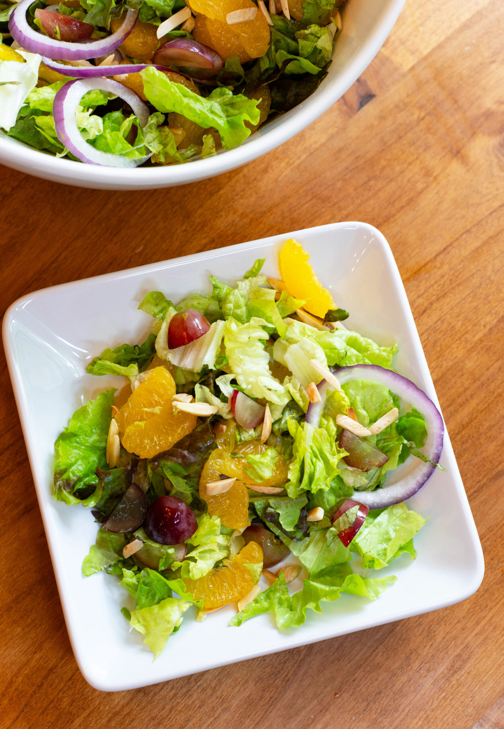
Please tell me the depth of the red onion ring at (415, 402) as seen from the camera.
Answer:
367 mm
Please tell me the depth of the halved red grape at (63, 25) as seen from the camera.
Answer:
306 mm
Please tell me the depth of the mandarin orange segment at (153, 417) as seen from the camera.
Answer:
349 mm
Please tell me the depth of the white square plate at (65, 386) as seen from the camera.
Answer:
370 mm
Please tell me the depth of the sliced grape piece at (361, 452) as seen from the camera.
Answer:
361 mm
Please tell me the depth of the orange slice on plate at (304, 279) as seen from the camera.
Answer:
366 mm
